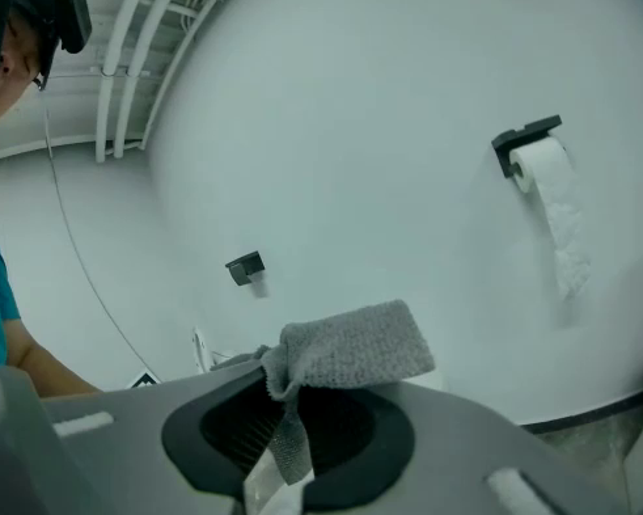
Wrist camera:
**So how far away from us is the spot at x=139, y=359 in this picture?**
42.8 in

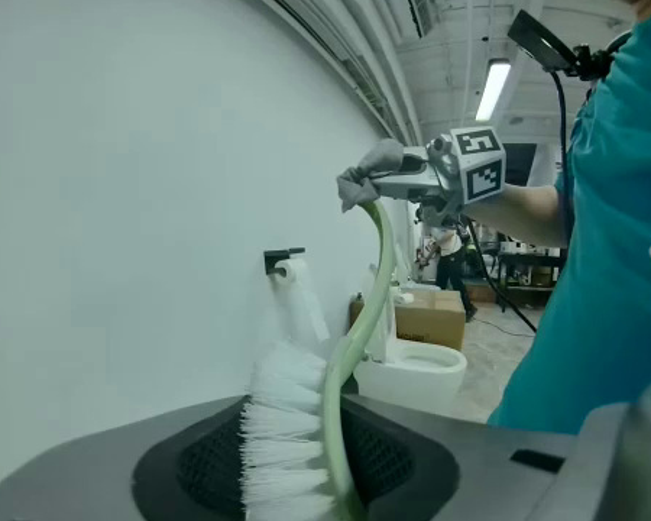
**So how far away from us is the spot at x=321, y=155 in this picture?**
53.7 in

